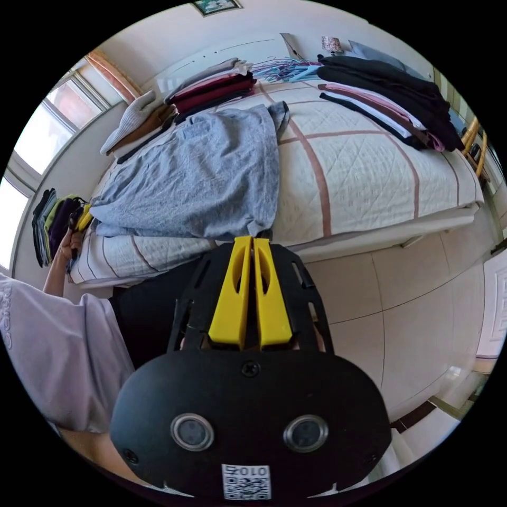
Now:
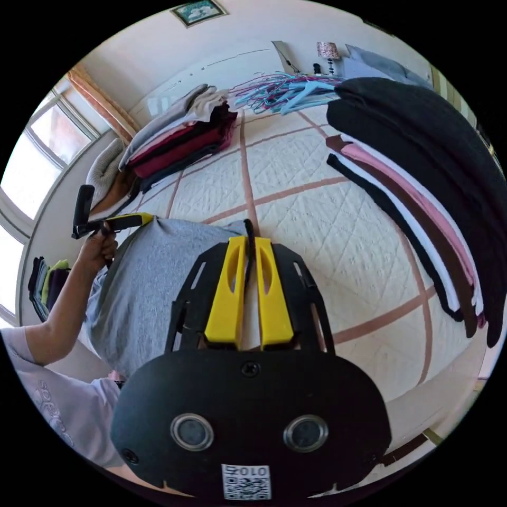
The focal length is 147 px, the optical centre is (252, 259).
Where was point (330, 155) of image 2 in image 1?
[322, 93]
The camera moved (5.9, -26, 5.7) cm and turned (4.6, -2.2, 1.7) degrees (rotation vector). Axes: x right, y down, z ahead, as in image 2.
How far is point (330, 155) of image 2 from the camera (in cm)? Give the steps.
In image 1: (322, 93)
Lens distortion: too large to triangulate
Estimated depth ≈ 17.3 cm
